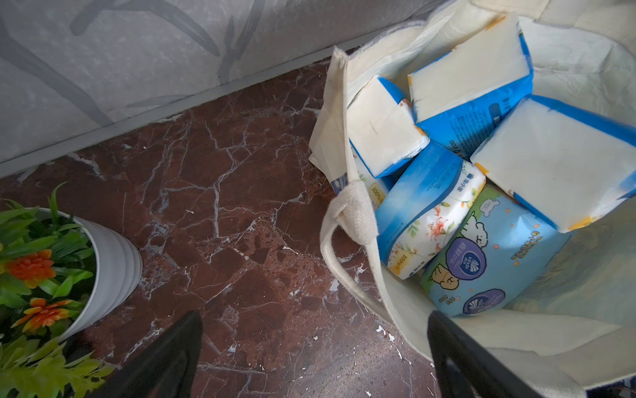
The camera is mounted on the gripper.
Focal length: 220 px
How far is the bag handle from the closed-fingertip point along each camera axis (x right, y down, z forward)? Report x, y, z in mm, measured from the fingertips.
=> (21, -42, 46)
